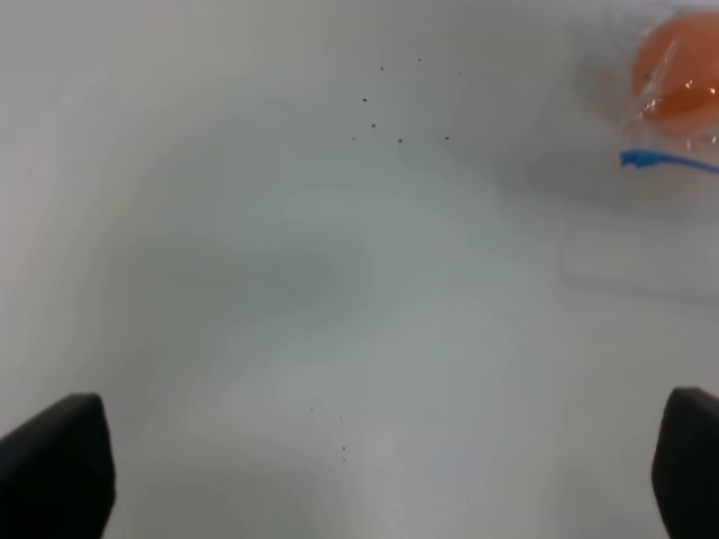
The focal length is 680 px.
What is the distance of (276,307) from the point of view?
0.331m

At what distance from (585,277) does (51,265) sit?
10.45 inches

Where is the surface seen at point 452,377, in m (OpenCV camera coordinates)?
(0.040, 0.048, 0.315)

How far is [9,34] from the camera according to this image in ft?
1.367

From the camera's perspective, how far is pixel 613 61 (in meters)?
0.420

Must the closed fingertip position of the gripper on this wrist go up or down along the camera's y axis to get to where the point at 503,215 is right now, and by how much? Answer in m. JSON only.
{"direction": "up", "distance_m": 0.061}

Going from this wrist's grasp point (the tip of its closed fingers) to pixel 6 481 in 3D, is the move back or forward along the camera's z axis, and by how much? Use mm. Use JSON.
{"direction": "back", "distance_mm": 32}

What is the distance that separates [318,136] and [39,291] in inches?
6.48

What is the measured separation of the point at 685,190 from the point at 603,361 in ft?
0.388

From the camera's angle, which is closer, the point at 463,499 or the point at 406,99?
the point at 463,499

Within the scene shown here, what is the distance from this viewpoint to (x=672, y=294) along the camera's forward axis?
341 millimetres

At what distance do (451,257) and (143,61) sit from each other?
0.724ft

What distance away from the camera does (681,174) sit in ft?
1.243

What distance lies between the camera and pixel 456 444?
11.82 inches

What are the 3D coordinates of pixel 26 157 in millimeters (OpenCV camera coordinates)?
(-183, -63, 370)

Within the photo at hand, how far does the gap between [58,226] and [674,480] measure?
0.318 m

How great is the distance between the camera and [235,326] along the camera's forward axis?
1.066 ft

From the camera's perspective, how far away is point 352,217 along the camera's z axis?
357 mm

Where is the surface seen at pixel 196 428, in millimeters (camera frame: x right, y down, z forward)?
(-74, 68, 300)

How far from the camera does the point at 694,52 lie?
1.177ft

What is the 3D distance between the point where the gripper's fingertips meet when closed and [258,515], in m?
0.180

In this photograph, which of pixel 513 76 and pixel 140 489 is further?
pixel 513 76

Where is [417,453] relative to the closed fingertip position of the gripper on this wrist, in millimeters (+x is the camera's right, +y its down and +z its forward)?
(19, 48, 174)

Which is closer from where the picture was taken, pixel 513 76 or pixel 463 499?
pixel 463 499

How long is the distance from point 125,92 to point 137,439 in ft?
0.676
